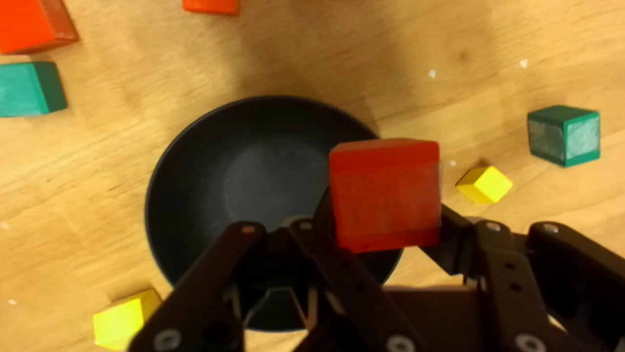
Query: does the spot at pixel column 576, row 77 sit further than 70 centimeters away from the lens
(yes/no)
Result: no
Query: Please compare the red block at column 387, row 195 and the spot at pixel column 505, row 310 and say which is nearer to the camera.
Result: the spot at pixel column 505, row 310
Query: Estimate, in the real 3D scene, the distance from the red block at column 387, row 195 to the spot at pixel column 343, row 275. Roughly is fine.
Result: 4 centimeters
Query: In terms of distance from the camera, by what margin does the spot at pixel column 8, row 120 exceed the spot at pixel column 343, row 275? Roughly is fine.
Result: 17 centimeters
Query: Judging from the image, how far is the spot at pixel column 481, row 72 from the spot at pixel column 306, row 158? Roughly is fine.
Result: 15 centimeters
